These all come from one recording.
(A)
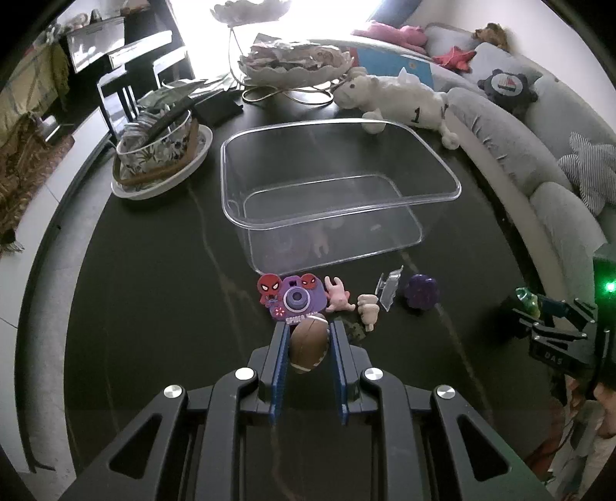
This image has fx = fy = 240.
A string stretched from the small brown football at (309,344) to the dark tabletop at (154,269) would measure 23 cm.
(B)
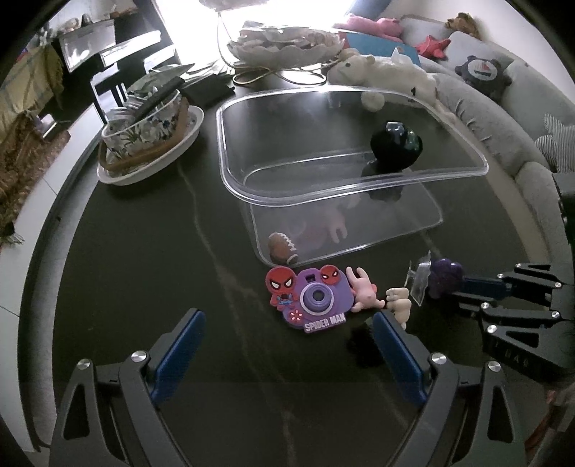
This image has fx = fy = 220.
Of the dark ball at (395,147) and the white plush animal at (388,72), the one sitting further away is the white plush animal.
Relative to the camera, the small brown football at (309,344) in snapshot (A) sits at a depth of 11 cm.
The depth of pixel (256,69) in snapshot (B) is 44 cm.
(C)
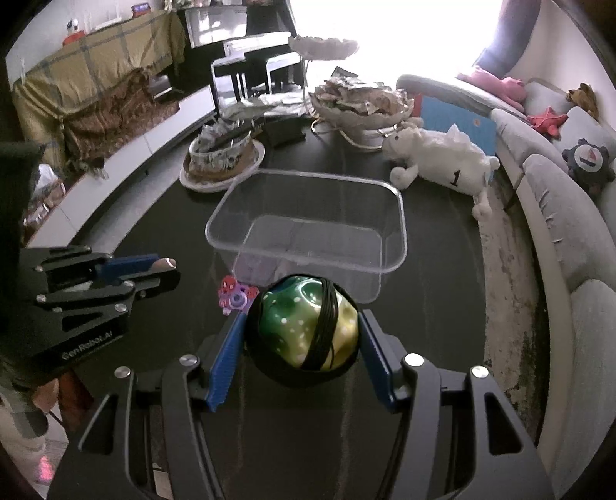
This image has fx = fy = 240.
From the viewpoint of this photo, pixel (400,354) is 8 cm away.
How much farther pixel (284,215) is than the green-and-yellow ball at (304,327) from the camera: 31 cm.
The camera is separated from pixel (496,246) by 82 cm.
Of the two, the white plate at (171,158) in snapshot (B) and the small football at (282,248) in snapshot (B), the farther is the white plate.
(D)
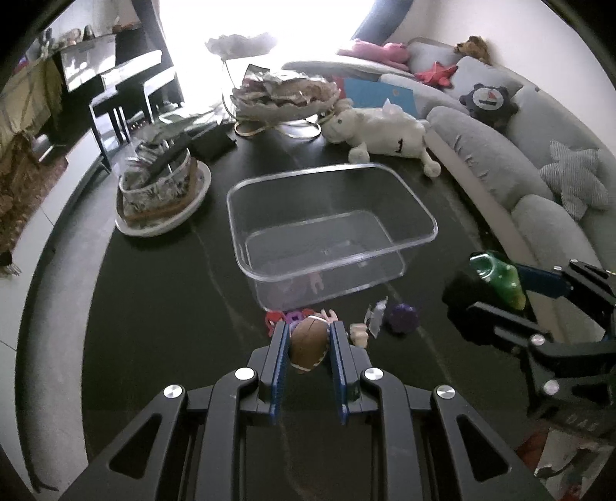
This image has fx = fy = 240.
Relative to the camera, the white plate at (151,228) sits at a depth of 32 cm.
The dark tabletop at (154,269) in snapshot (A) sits 25 cm from the camera.
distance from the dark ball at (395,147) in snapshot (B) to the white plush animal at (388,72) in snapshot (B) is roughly 28 cm
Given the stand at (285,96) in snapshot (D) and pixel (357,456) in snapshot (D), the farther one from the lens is the stand at (285,96) in snapshot (D).
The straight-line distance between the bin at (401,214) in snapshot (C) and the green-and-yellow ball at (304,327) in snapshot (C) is 23 cm.
